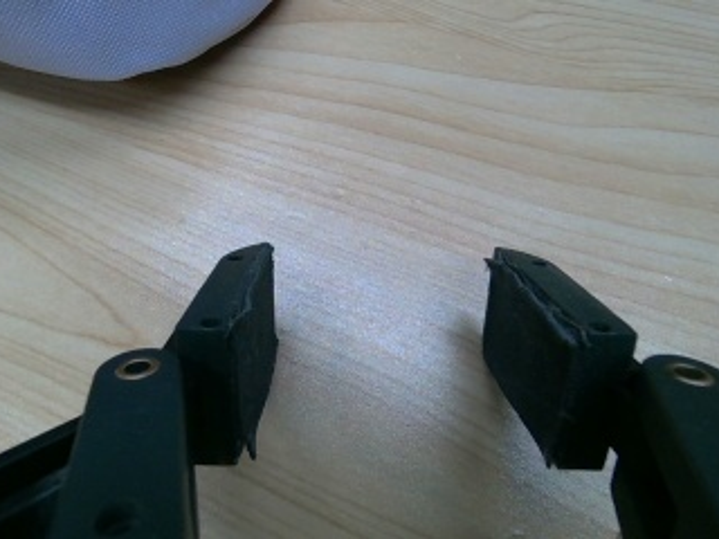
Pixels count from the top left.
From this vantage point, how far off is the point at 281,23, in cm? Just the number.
16.4
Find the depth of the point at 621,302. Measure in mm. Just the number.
116
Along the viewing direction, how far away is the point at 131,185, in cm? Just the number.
12.7
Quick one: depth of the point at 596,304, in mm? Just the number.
75
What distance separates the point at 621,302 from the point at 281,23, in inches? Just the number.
5.3
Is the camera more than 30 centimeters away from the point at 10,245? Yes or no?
No
